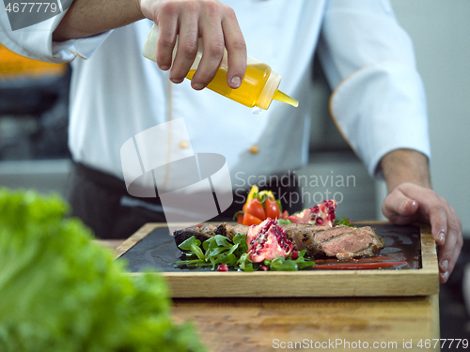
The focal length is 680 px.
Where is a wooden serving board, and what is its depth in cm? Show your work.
Pixel: (288, 283)
Opposite edges: (118, 255), (437, 275)
Apparent size = √((437 − 118)² + (275 − 255)²) = 320 px
True size ≈ 34.5 cm
Depth = focal length × true size / apparent size = 680 × 34.5 / 320 = 73.3 cm
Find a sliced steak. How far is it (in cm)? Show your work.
Pixel: (353, 244)
Opposite edges: (321, 248), (383, 239)
Apparent size = √((383 − 321)² + (248 − 239)²) = 63 px
True size ≈ 7.7 cm
Depth = focal length × true size / apparent size = 680 × 7.7 / 63 = 83.1 cm
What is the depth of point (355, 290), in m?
0.720
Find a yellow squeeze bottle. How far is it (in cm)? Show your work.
Pixel: (250, 84)
Opposite edges: (145, 43), (297, 103)
Apparent size = √((297 − 145)² + (103 − 43)²) = 163 px
True size ≈ 19.2 cm
Depth = focal length × true size / apparent size = 680 × 19.2 / 163 = 80.1 cm
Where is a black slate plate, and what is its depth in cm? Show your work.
Pixel: (169, 253)
Opposite edges: (118, 259), (417, 245)
Apparent size = √((417 − 118)² + (259 − 245)²) = 299 px
True size ≈ 38.6 cm
Depth = focal length × true size / apparent size = 680 × 38.6 / 299 = 87.8 cm
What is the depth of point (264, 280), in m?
0.728
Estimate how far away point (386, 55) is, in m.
1.127
